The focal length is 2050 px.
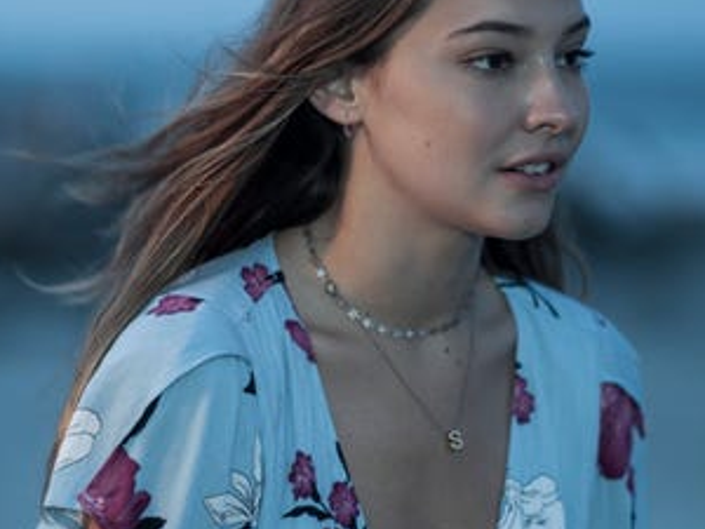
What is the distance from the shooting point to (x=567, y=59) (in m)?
2.51

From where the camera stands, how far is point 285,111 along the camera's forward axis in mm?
2562

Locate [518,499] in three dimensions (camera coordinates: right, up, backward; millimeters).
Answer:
(207, -293, -2560)

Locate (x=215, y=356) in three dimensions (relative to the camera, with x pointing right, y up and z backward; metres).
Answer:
(-0.16, -0.11, -2.35)

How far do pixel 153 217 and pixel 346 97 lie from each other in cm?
31

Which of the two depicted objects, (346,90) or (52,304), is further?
(52,304)

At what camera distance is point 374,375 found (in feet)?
8.42

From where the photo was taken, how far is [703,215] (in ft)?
72.1

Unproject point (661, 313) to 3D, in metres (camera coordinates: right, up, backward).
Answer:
(2.32, -0.37, -15.51)

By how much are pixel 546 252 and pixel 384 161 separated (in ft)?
1.65

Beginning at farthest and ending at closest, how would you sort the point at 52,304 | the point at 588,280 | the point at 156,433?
1. the point at 52,304
2. the point at 588,280
3. the point at 156,433

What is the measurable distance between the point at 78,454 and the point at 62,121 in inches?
729

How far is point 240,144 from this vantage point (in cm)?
259

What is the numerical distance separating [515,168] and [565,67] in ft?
0.47

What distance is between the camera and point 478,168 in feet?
7.98

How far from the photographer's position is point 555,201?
270 cm

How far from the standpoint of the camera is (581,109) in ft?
8.04

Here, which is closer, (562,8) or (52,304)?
(562,8)

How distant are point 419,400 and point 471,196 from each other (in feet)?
0.98

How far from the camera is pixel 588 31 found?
2551 mm

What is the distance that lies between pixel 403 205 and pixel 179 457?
455 millimetres

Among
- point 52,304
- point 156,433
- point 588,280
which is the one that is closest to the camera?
point 156,433

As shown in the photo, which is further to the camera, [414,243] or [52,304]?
[52,304]
